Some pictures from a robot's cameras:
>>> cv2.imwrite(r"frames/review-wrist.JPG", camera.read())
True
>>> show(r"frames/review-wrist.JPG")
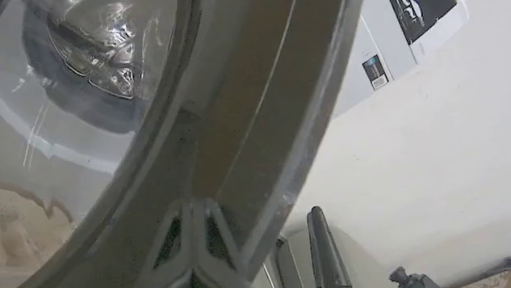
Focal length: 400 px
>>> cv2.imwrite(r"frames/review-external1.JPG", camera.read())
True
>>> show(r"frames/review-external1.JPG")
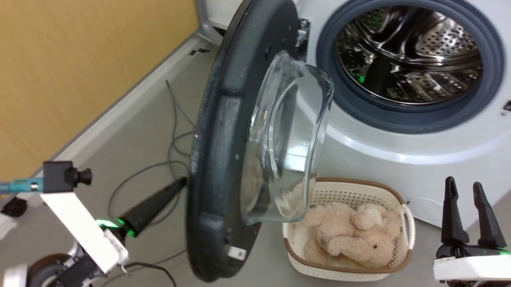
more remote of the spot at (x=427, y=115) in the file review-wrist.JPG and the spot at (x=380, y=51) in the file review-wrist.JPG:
The spot at (x=427, y=115) in the file review-wrist.JPG.
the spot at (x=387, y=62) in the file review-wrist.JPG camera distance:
61.9 cm.
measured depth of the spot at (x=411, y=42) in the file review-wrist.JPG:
60.9 cm.
